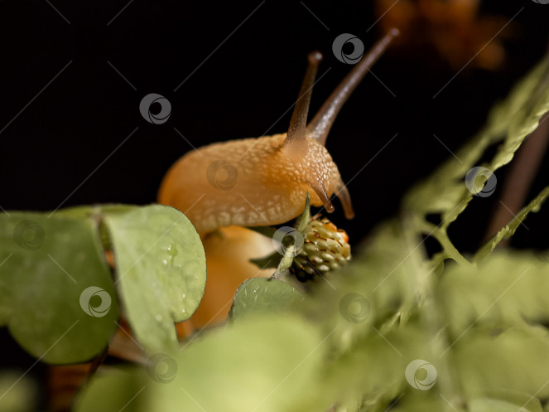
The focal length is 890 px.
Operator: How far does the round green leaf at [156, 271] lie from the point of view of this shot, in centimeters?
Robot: 9.1 cm
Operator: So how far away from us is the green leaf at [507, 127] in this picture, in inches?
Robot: 4.6 in
